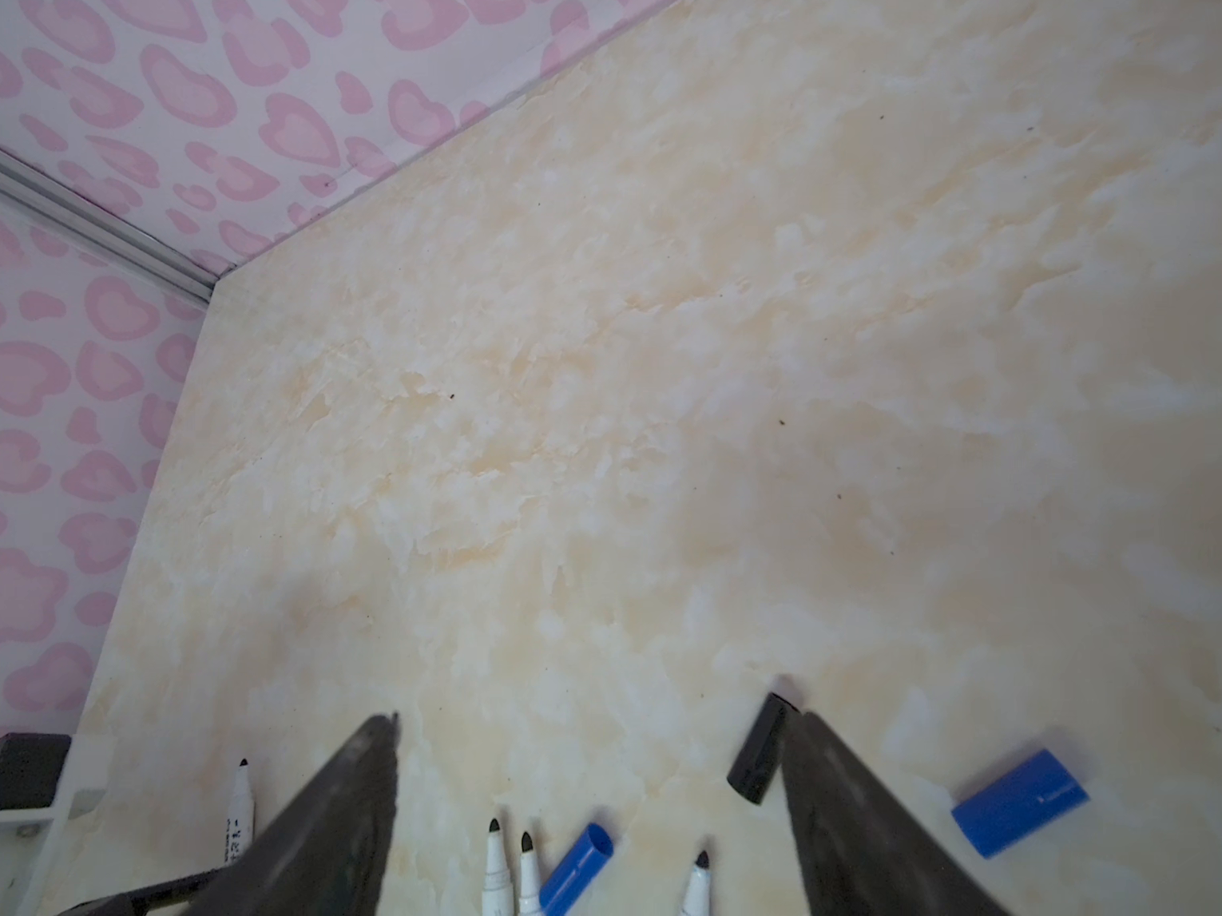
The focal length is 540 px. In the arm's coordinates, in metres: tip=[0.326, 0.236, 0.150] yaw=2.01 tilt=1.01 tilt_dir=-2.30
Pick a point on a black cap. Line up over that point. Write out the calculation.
Black cap: pixel (754, 767)
Where the gripper would land: (778, 717)
Gap right in the picture ~ -0.008 m
Gap up in the picture ~ -0.015 m
Picture right, in the arm's axes = (cos(yaw), sin(yaw)) = (cos(2.01), sin(2.01)) = (-0.425, 0.905)
Picture up, in the arm's axes = (-sin(yaw), cos(yaw)) = (-0.905, -0.425)
Move = gap right * picture right + gap up * picture up = -0.008 * (-0.425, 0.905) + (-0.015) * (-0.905, -0.425) = (0.017, -0.001) m
Goal = tip + move = (0.326, 0.236) + (0.017, -0.001) = (0.343, 0.235) m
Length of the move = sqrt(0.017**2 + (-0.001)**2) = 0.017 m
Lined up before moving (within 0.02 m)? 0.017 < 0.02, so yes
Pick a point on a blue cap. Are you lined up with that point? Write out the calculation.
Blue cap: pixel (1036, 791)
Where the gripper would land: (778, 717)
Gap right in the picture ~ 0.073 m
Gap up in the picture ~ -0.018 m
Picture right, in the arm's axes = (cos(yaw), sin(yaw)) = (cos(2.01), sin(2.01)) = (-0.425, 0.905)
Picture up, in the arm's axes = (-sin(yaw), cos(yaw)) = (-0.905, -0.425)
Move = gap right * picture right + gap up * picture up = 0.073 * (-0.425, 0.905) + (-0.018) * (-0.905, -0.425) = (-0.015, 0.074) m
Goal = tip + move = (0.326, 0.236) + (-0.015, 0.074) = (0.311, 0.310) m
Length of the move = sqrt((-0.015)**2 + 0.074**2) = 0.076 m
Lined up (within 0.02 m)? 0.076 >= 0.02, so no
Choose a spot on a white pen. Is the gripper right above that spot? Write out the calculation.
White pen: pixel (243, 810)
Where the gripper would land: (778, 717)
Gap right in the picture ~ -0.334 m
Gap up in the picture ~ -0.051 m
Picture right, in the arm's axes = (cos(yaw), sin(yaw)) = (cos(2.01), sin(2.01)) = (-0.425, 0.905)
Picture up, in the arm's axes = (-sin(yaw), cos(yaw)) = (-0.905, -0.425)
Move = gap right * picture right + gap up * picture up = -0.334 * (-0.425, 0.905) + (-0.051) * (-0.905, -0.425) = (0.188, -0.281) m
Goal = tip + move = (0.326, 0.236) + (0.188, -0.281) = (0.514, -0.045) m
Length of the move = sqrt(0.188**2 + (-0.281)**2) = 0.338 m
Lined up (within 0.02 m)? 0.338 >= 0.02, so no
